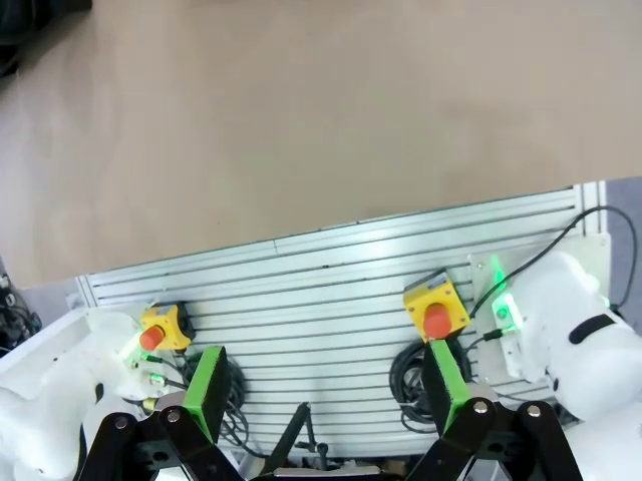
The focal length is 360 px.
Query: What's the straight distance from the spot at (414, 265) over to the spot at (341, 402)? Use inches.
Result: approx. 12.1 inches
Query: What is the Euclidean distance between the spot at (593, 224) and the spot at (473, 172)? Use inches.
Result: approx. 10.8 inches
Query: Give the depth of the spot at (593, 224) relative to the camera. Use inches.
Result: approx. 17.4 inches
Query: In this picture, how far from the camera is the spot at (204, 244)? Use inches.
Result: approx. 17.5 inches
